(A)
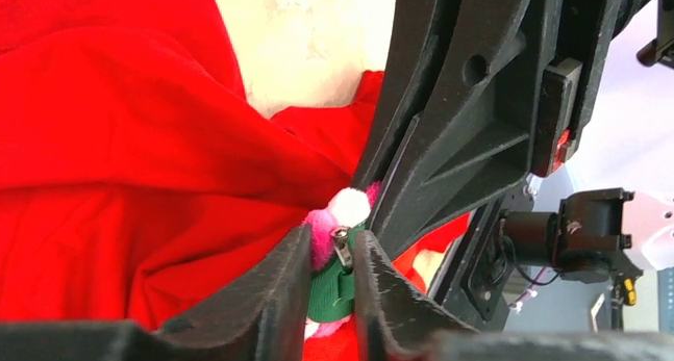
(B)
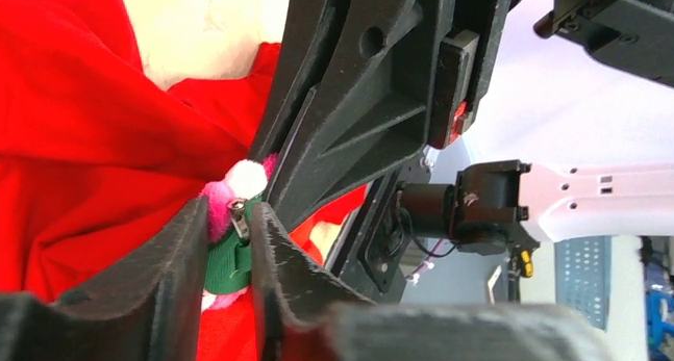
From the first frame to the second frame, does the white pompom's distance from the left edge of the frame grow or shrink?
shrink
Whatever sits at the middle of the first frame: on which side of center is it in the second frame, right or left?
left
